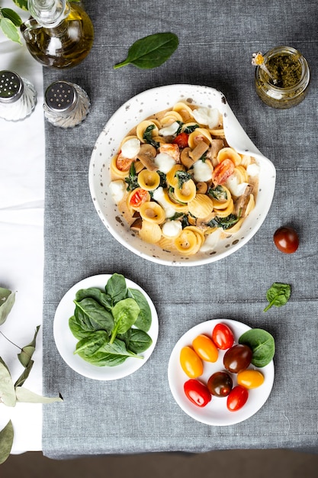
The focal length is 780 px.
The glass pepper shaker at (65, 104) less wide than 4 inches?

yes

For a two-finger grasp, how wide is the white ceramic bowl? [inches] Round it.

8

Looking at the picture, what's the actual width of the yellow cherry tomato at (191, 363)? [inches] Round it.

1

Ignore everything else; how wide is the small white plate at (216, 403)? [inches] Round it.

5

